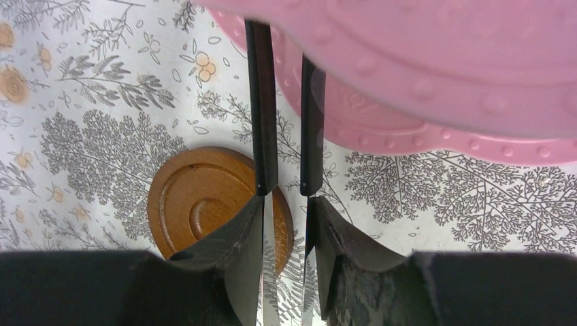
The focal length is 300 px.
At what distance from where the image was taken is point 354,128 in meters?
0.14

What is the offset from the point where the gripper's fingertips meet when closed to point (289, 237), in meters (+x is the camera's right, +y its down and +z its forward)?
(0.000, 0.027, 0.038)

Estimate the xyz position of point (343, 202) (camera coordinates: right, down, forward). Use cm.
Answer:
(3.1, 2.1, 17.6)

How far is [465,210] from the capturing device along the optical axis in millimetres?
156

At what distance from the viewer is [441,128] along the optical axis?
0.14 m

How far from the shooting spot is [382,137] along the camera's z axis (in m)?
0.14

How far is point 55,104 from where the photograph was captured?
0.772 ft

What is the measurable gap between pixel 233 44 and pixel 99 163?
0.15 meters

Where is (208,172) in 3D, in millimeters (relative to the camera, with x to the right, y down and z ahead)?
(-54, 4, 191)

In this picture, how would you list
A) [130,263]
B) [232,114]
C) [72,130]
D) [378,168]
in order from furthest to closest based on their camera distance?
1. [72,130]
2. [232,114]
3. [378,168]
4. [130,263]

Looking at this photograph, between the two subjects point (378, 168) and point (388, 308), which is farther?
point (378, 168)

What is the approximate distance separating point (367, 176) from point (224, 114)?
9.7 centimetres

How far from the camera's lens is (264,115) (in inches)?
4.70

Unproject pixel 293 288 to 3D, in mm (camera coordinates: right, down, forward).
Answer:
(2, 85, 204)

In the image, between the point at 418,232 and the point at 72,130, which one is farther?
the point at 72,130

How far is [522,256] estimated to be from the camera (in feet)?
0.11

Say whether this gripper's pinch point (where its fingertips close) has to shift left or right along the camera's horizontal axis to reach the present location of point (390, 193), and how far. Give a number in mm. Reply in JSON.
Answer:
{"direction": "right", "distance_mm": 57}

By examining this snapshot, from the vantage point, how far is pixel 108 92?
0.21 meters

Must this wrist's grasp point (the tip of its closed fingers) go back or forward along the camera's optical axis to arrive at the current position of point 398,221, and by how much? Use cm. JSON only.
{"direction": "forward", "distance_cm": 1.9}

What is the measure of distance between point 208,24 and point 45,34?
144 millimetres

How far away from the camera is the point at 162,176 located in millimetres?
202

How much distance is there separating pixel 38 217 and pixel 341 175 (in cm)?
29.5

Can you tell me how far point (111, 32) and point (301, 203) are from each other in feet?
0.57

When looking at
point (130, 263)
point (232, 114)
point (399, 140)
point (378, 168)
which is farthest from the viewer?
point (232, 114)

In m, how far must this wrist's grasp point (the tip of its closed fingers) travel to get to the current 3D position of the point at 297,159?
0.04

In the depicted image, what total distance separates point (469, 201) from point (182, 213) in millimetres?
181

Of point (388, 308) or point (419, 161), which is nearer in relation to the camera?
point (388, 308)
